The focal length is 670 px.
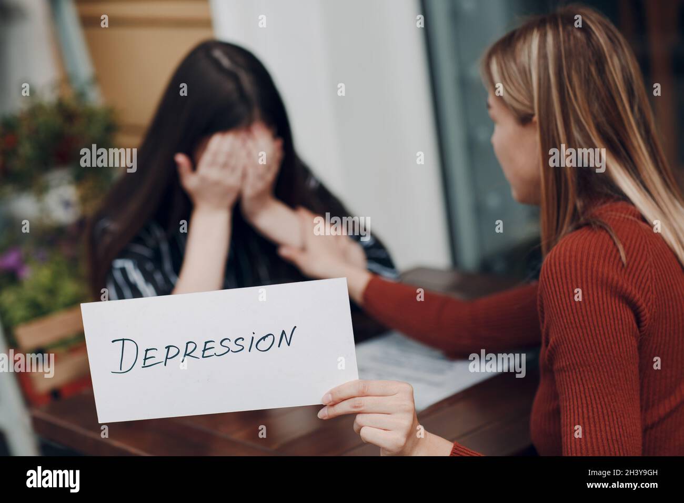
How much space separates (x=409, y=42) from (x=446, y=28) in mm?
162

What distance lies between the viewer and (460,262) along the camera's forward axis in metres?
2.70

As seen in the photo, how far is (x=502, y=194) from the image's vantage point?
259 cm

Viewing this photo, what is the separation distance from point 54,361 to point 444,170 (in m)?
1.53

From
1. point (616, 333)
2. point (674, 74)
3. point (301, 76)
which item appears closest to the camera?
point (616, 333)

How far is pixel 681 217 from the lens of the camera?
0.83 metres

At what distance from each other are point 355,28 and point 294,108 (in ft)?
1.20

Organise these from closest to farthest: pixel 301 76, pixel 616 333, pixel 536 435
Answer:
pixel 616 333, pixel 536 435, pixel 301 76

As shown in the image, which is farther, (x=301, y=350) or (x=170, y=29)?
(x=170, y=29)

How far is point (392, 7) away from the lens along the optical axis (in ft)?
8.01

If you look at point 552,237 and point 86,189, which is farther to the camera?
point 86,189

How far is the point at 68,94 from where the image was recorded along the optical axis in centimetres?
279

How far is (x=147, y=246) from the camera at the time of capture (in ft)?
4.45

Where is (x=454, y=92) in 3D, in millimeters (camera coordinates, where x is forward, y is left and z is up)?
(2539, -425, 600)

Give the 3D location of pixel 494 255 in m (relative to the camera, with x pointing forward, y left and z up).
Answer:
(2.70, -0.61, -0.02)

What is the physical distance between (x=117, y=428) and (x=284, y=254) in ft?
1.53

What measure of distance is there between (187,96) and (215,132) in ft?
0.29

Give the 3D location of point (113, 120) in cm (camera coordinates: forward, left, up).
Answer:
(260, 88, 51)

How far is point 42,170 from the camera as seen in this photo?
238 cm

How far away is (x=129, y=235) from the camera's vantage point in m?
1.34

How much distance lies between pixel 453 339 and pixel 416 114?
1488 mm

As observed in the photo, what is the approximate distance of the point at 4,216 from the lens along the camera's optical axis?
2.81 m
